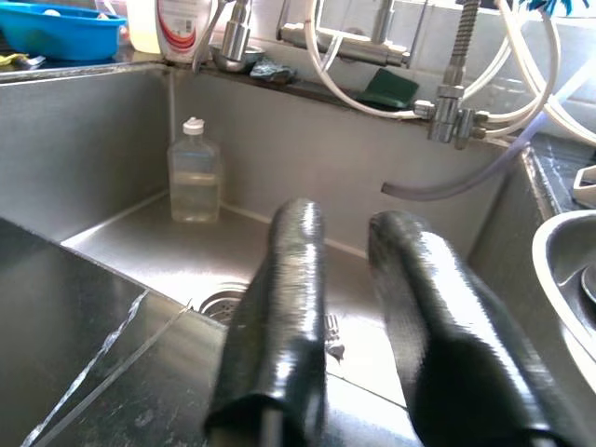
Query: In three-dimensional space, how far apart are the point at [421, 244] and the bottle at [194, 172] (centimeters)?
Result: 54.8 centimeters
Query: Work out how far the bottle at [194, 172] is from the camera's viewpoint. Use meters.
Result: 0.584 meters
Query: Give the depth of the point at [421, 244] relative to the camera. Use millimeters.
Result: 74 millimeters
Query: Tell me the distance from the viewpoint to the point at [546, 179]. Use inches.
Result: 12.8 inches
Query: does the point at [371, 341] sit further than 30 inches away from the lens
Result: no
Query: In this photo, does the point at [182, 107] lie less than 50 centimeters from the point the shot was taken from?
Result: no
